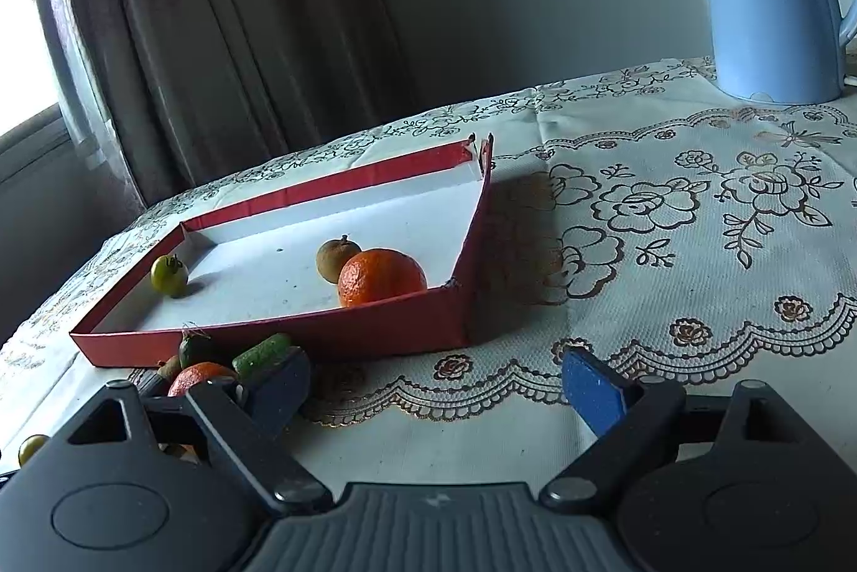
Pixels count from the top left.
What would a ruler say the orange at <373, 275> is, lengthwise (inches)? 1.5 in.
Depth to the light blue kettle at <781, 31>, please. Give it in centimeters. 30.4 cm.
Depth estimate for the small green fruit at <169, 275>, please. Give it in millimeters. 337 mm.
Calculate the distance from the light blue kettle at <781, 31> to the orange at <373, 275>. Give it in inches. 16.1 in.
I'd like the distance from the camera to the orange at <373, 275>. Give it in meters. 0.209 m.
